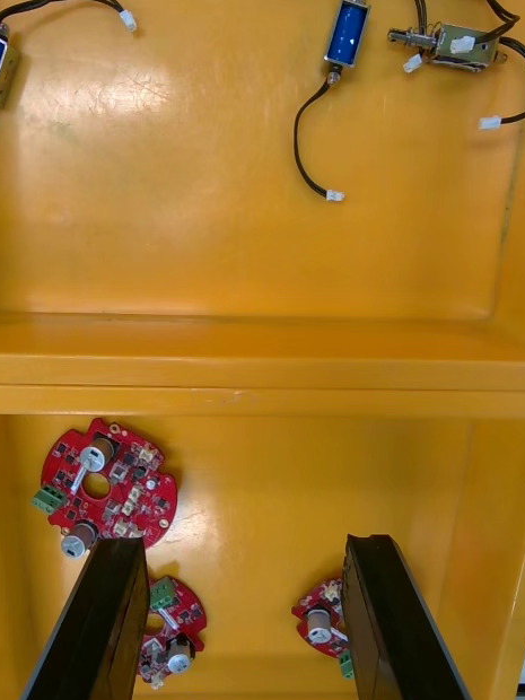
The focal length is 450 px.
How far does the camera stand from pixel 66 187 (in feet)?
0.781

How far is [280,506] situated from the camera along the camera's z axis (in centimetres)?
30.3

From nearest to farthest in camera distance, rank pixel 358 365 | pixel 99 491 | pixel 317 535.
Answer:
1. pixel 358 365
2. pixel 99 491
3. pixel 317 535

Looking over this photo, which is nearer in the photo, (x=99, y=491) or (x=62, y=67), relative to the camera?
(x=62, y=67)

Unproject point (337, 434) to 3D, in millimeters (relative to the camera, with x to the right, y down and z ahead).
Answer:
(48, 54, 290)

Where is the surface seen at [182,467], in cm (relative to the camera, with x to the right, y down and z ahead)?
(-5.3, 7.7, 29.1)

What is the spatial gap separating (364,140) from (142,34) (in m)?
0.127

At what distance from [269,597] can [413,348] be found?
22.0 centimetres

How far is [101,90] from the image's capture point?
22.5cm

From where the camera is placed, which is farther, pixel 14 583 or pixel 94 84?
pixel 14 583

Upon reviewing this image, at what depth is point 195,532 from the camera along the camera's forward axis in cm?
30.6

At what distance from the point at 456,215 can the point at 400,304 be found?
0.059m

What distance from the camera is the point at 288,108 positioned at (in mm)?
233

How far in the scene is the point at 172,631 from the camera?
1.059ft

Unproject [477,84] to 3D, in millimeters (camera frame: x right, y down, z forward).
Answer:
(114, -142, 234)

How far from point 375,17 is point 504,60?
2.82 inches

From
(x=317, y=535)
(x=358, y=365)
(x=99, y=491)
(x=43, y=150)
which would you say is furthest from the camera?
(x=317, y=535)

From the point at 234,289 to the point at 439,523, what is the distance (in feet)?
0.716

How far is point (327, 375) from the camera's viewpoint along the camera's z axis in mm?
209

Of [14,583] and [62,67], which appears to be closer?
[62,67]

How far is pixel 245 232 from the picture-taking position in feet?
0.821

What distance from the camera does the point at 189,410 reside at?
21.1 centimetres

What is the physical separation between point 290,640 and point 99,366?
0.271 metres
